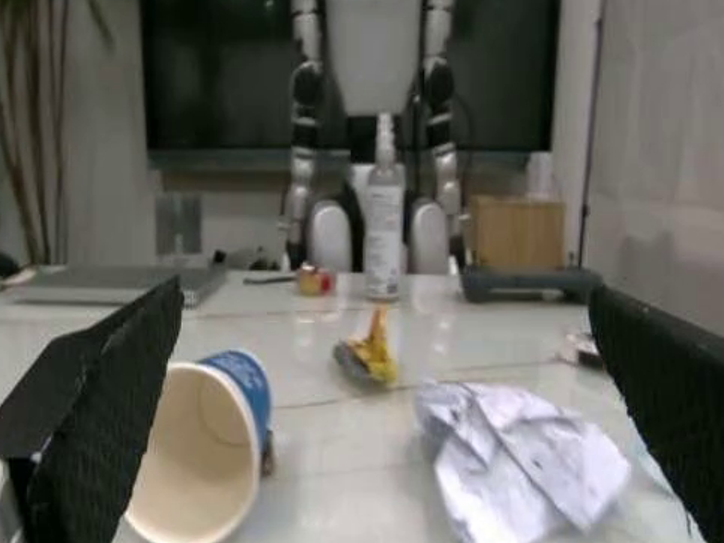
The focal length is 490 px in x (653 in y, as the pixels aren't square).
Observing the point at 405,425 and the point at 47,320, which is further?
the point at 47,320

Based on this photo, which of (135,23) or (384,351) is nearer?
(384,351)

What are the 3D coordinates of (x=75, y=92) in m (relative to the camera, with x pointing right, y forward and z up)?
(-1.532, 2.522, 0.719)

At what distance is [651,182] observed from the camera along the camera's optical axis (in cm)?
163.7

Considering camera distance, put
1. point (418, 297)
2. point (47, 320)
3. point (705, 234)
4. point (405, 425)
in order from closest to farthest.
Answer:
point (405, 425), point (47, 320), point (418, 297), point (705, 234)

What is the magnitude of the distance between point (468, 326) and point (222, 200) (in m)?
2.122

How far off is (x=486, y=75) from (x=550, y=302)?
5.875 ft

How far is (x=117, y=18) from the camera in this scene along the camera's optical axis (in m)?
2.466

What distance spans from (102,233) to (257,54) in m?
1.150

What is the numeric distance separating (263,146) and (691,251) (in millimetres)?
1789

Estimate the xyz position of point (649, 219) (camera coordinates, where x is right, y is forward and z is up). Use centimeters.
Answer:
(93.7, 163.5, 12.6)

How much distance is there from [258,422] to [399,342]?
0.328 m

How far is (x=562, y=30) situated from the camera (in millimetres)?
2357

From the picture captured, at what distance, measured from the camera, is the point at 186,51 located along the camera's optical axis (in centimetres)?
235.2

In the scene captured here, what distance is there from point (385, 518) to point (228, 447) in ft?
0.350

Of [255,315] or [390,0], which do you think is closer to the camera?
[255,315]

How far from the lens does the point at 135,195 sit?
2588 mm

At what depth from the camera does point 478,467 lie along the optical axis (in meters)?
0.315

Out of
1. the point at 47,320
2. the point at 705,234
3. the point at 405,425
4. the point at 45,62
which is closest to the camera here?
the point at 405,425

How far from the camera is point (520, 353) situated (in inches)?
23.31

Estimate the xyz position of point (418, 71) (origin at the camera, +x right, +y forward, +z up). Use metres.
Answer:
(0.125, 1.092, 0.332)

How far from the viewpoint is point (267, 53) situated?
92.55 inches

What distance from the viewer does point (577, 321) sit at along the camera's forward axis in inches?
27.86
